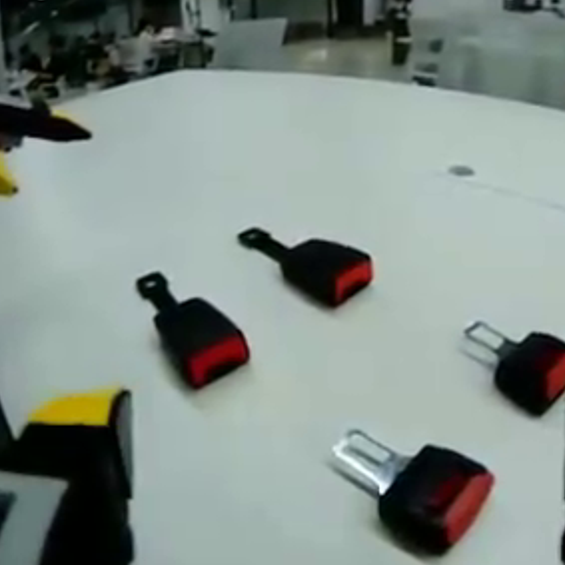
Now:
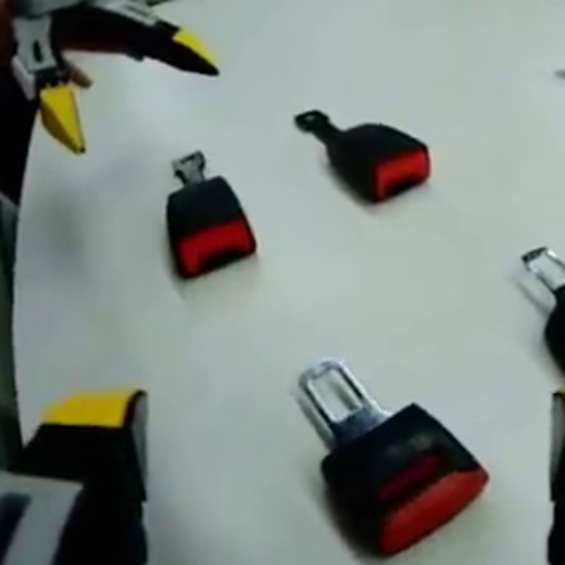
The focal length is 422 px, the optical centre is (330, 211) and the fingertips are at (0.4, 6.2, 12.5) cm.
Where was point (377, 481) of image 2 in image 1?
[424, 497]
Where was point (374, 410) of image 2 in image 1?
[399, 454]
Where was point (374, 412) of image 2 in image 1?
[400, 456]
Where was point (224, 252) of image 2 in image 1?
[226, 363]
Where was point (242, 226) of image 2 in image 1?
[239, 341]
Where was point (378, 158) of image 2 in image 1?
[334, 270]
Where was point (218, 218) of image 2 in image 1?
[219, 337]
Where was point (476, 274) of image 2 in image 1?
[428, 350]
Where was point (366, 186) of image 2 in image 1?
[324, 294]
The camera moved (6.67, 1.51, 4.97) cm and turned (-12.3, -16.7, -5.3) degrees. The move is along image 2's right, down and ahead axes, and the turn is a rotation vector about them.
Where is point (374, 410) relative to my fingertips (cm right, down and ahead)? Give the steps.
Match in image 1: (399, 454)
Lens distortion: large, but it has little effect on this depth
Without the rotation = (399, 454) rotated by (12.3, 16.7, 5.3) degrees = (502, 370)
Disparity in x = 502 - 374 = 128 px
Pixels from centre = 502 - 330 = 172 px
Depth = (focal length × move right - pixels from centre × move ahead) / disparity = (422 × 6.67 - 172 × 4.97) / 128 = (2814.74 - 854.84) / 128 = 1959.9 / 128 = 15.3 cm
Right of the camera ≈ 1.7 cm
Down from the camera ≈ 7.9 cm
From the fingertips = (right, down, depth) - fingertips = (1.7, 7.9, 15.3) - (0.4, 6.2, 12.5) = (1.3, 1.7, 2.8) cm
Would closing now pinch that exact spot? no
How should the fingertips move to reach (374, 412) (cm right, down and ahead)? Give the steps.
Match in image 1: (400, 456)
Lens distortion: large, but it has little effect on this depth
Without the rotation = (400, 456) rotated by (12.3, 16.7, 5.3) degrees = (503, 372)
Disparity in x = 503 - 374 = 129 px
Pixels from centre = 503 - 330 = 173 px
Depth = (focal length × move right - pixels from centre × move ahead) / disparity = (422 × 6.67 - 173 × 4.97) / 129 = (2814.74 - 859.81) / 129 = 1954.93 / 129 = 15.2 cm
Right of the camera ≈ 1.7 cm
Down from the camera ≈ 7.9 cm
From the fingertips = (right, down, depth) - fingertips = (1.7, 7.9, 15.2) - (0.4, 6.2, 12.5) = (1.3, 1.7, 2.7) cm
Would closing now pinch that exact spot? no
